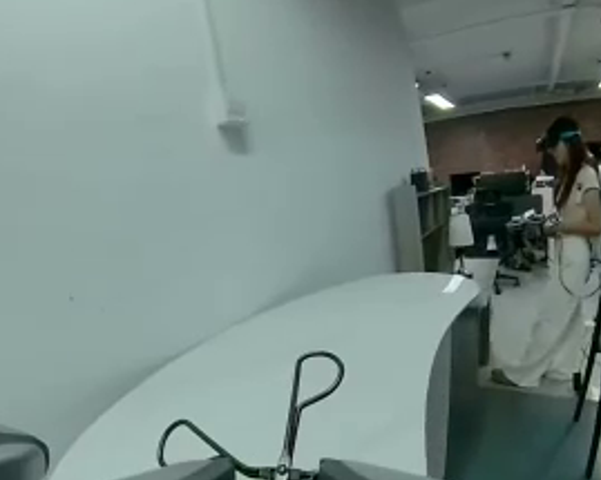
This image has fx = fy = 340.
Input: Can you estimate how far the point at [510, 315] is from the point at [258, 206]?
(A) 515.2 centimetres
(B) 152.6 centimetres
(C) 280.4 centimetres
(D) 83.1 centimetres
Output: (C) 280.4 centimetres
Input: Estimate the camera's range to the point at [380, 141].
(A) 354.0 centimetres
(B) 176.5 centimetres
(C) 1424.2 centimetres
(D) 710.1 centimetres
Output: (B) 176.5 centimetres
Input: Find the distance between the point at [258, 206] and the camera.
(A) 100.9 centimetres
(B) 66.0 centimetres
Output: (A) 100.9 centimetres
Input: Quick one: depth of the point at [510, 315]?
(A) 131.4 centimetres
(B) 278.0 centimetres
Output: (B) 278.0 centimetres
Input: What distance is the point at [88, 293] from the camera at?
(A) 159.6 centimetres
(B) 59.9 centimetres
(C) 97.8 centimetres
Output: (B) 59.9 centimetres
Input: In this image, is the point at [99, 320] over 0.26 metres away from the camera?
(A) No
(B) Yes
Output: (B) Yes
